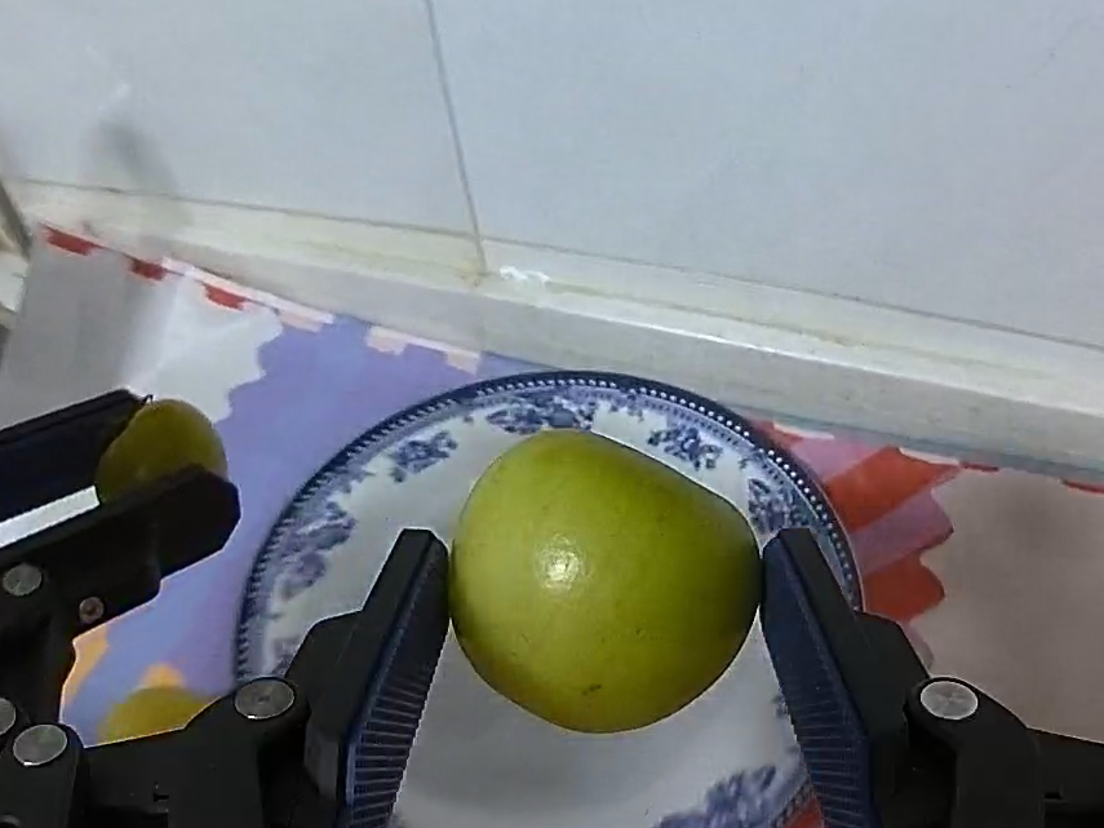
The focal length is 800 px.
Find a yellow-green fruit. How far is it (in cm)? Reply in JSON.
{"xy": [603, 583], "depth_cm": 10.6}
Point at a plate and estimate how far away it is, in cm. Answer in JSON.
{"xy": [524, 822], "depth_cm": 20.6}
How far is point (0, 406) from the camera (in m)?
0.32
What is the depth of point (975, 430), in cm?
28.0
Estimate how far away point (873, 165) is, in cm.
24.6
